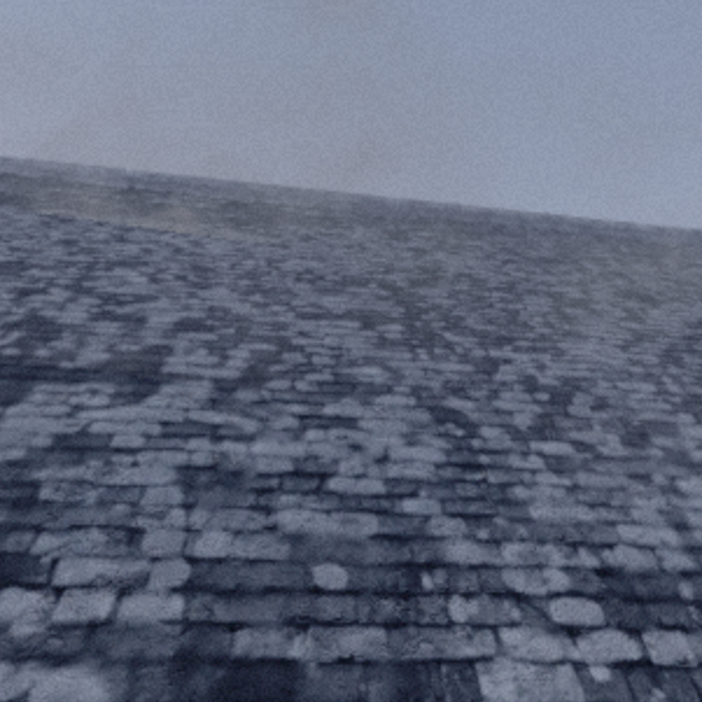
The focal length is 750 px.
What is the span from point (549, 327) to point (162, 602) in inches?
197

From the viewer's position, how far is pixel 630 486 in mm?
5509

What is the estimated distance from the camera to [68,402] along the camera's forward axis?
5.85m

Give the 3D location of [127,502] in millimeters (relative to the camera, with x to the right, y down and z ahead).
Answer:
(-1374, 940, 4918)

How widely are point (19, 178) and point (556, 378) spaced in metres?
7.62

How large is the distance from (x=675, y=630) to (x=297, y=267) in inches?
224

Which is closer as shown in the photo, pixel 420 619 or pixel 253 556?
pixel 420 619

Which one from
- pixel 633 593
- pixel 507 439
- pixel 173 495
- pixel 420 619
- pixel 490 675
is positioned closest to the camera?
pixel 490 675

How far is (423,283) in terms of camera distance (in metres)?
8.61

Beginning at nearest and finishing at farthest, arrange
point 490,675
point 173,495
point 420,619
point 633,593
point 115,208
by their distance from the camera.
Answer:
point 490,675, point 420,619, point 633,593, point 173,495, point 115,208

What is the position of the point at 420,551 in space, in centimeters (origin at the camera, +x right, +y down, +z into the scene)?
(47, 126, 476)

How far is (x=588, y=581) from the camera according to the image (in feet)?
15.3

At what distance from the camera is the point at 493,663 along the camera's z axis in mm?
4089

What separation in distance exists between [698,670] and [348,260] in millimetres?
6056

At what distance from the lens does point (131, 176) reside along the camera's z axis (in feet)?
34.7

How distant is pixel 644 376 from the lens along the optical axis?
22.9ft

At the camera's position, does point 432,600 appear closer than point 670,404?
Yes

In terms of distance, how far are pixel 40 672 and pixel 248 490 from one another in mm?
1608

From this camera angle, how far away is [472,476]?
5437mm

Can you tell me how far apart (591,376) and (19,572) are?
16.0 feet

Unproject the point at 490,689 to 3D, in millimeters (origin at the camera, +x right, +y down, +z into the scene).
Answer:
(754, 1764, 3958)

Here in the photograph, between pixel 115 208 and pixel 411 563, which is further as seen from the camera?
pixel 115 208

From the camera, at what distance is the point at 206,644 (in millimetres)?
4069
